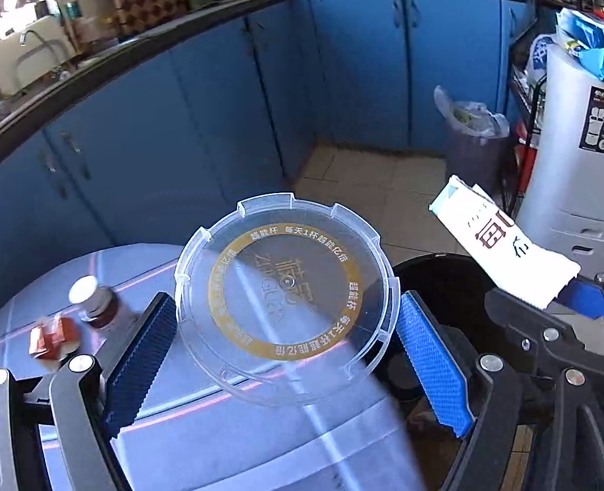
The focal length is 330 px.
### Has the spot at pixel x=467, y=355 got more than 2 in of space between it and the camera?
Yes.

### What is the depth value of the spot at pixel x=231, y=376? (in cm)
About 9.9 cm.

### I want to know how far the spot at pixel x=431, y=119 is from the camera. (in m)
About 1.216 m.

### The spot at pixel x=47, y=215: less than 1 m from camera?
Yes.

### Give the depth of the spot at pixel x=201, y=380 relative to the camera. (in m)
About 0.241 m.

